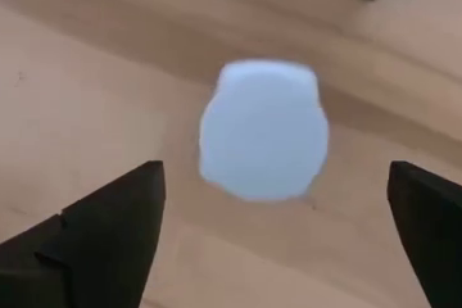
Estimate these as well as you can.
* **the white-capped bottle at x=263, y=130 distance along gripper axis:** 0.020 metres.
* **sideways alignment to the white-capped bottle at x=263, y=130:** Left 0.004 metres.
